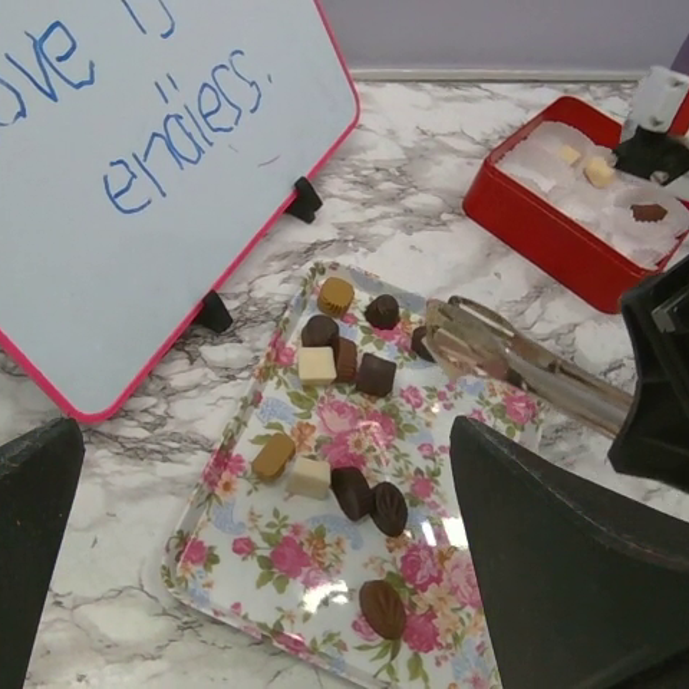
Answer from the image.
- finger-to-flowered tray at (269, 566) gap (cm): 26.8
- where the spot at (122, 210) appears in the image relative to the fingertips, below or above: above
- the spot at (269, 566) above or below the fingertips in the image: below
